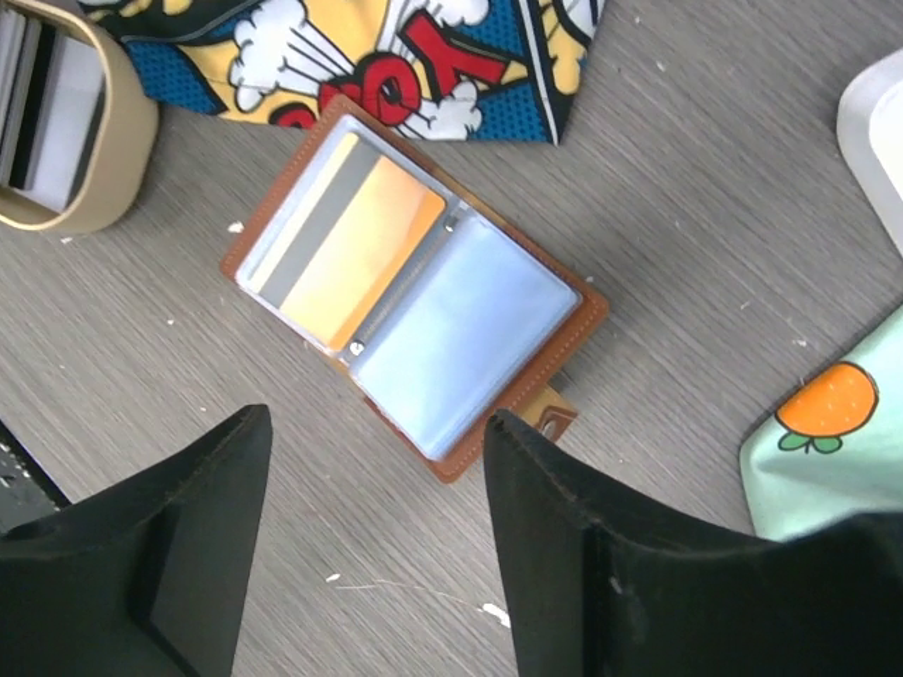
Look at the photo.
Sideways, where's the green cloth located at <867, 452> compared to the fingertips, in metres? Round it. 0.19 m to the right.
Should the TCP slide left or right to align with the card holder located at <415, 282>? Right.
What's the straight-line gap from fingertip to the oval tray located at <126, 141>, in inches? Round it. ~8 in.
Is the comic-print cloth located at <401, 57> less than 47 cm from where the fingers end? Yes.
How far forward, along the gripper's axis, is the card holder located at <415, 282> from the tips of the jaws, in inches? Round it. ~5 in.
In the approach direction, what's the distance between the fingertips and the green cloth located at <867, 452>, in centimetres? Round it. ~4 cm.
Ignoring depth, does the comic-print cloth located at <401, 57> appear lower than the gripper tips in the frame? No.
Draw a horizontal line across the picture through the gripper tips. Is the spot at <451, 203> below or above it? Above.
